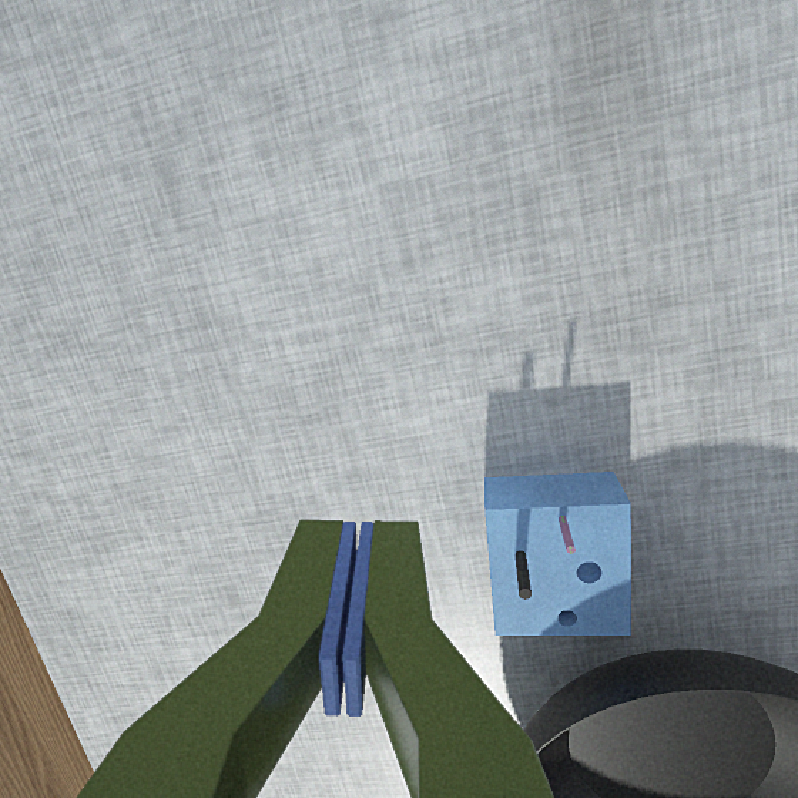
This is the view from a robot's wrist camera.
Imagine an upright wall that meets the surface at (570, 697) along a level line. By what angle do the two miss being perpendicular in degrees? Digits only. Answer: 75
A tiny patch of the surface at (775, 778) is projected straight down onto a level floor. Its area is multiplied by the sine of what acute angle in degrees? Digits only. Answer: 57
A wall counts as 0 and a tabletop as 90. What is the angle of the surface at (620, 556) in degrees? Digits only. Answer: 90
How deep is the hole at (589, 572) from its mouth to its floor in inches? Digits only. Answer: 0.3
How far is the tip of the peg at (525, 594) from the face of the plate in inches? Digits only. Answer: 1.4
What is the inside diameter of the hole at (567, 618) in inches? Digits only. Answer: 0.4
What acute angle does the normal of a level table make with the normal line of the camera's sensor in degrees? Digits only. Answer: 18
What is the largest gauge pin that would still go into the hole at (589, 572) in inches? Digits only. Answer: 0.5
